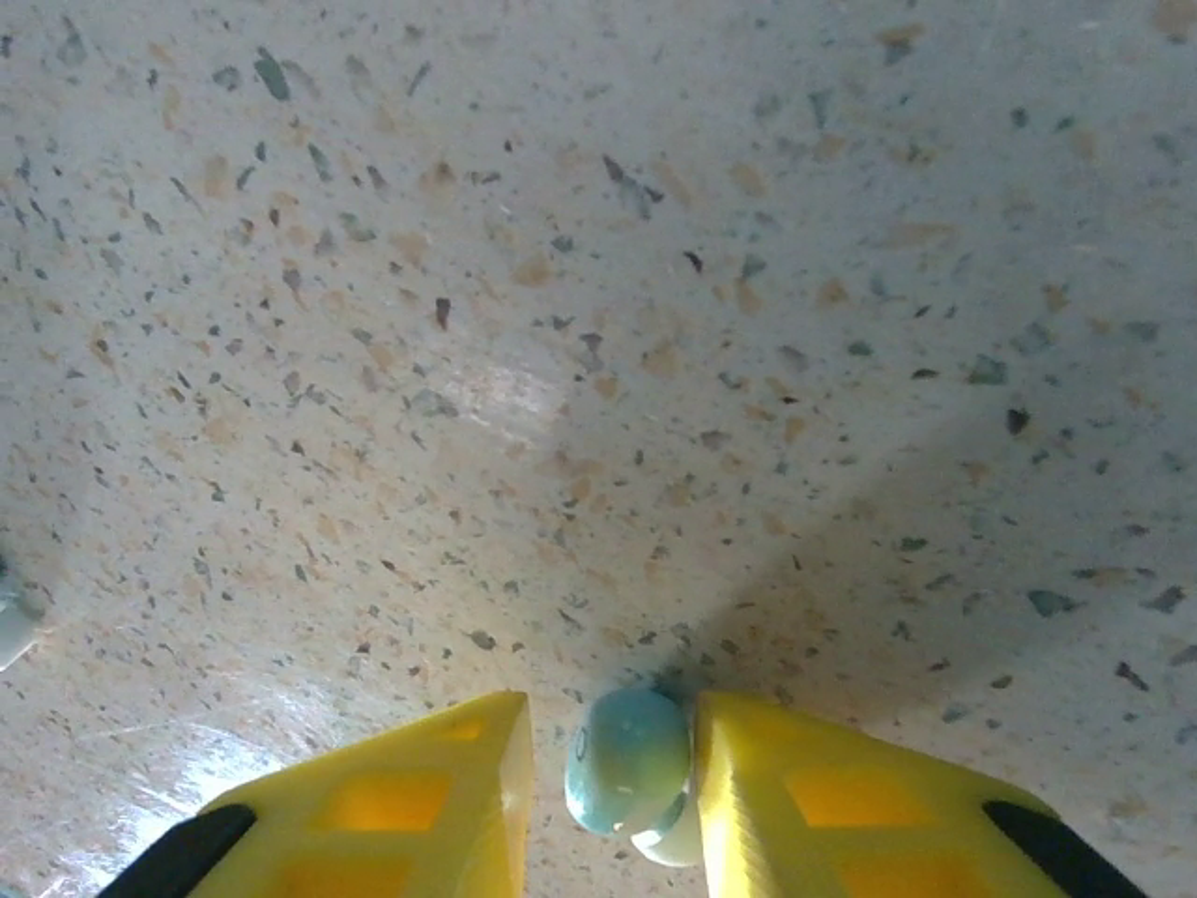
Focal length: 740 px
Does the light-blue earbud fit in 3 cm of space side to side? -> Yes
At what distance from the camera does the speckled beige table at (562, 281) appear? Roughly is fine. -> Somewhere near 8 cm.
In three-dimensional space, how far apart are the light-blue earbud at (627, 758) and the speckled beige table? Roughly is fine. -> Approximately 6 cm.
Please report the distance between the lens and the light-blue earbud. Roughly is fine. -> About 9 cm.
